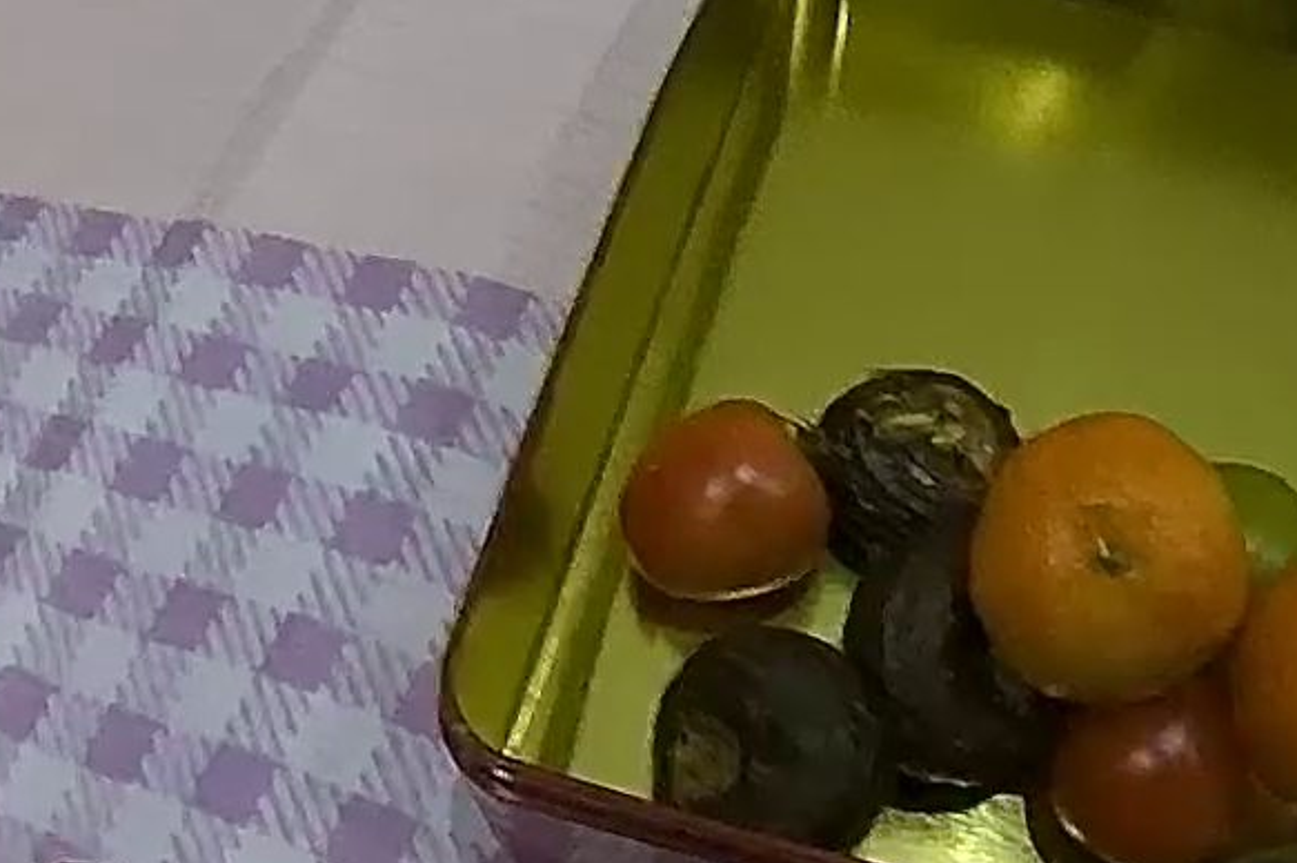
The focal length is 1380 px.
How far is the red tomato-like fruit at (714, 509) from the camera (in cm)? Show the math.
True size ≈ 3.3 cm
Edges: (622, 541), (816, 476)
Apparent size = √((816 − 622)² + (541 − 476)²) = 205 px
Depth = focal length × true size ÷ apparent size = 1380 × 3.3 ÷ 205 = 22.2 cm
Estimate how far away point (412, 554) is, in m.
0.244
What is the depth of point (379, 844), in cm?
21.8
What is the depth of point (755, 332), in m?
0.267
